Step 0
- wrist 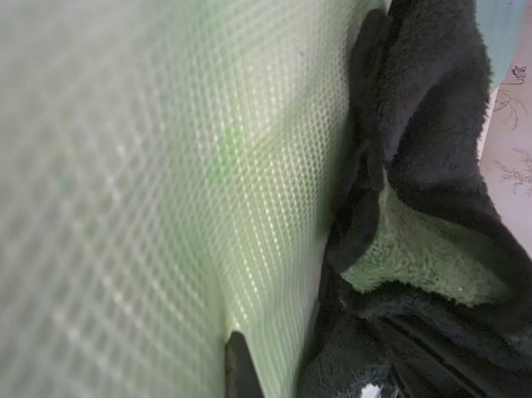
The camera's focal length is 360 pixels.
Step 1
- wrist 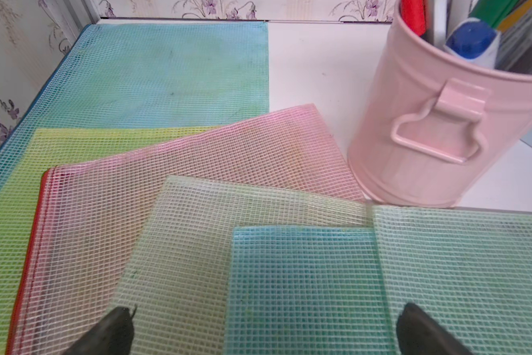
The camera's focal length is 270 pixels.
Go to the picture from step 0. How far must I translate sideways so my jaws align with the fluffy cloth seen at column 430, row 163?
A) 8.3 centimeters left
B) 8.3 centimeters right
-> B
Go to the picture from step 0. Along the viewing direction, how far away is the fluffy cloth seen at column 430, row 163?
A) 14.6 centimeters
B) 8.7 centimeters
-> A
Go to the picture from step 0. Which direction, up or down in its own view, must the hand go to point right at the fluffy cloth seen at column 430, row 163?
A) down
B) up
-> B
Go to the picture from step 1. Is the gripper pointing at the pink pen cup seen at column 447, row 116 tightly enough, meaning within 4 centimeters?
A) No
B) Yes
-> A
